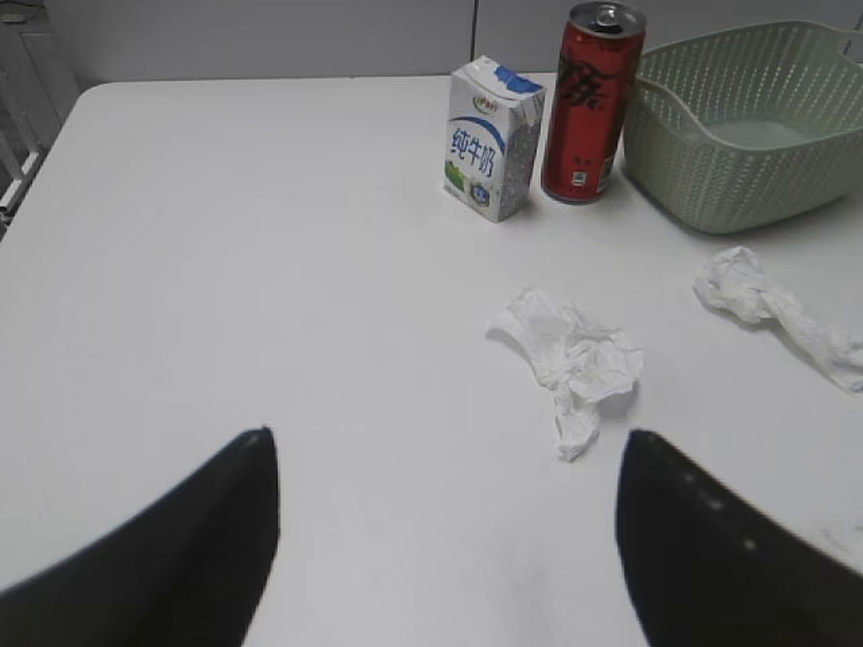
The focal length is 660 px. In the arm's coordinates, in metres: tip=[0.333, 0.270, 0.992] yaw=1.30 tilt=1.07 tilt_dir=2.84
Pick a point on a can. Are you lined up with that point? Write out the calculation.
Can: at (603, 34)
Spot straight below the gripper: below the picture
Offset right in the picture ≈ 0.114 m
Offset up in the picture ≈ 0.385 m
Picture right, in the arm's axes = (cos(yaw), sin(yaw)) = (cos(1.30), sin(1.30)) = (0.267, 0.964)
Picture up, in the arm's axes = (-sin(yaw), cos(yaw)) = (-0.964, 0.267)
Move = offset right × picture right + offset up × picture up = 0.114 × (0.267, 0.964) + 0.385 × (-0.964, 0.267) = (-0.341, 0.213) m
Target = tip + move = (0.333, 0.270) + (-0.341, 0.213) = (-0.008, 0.483) m
Length of the move = √((-0.341)² + 0.213²) = 0.402 m
Lined up (within 0.02 m)? 0.402 ≥ 0.02, so no
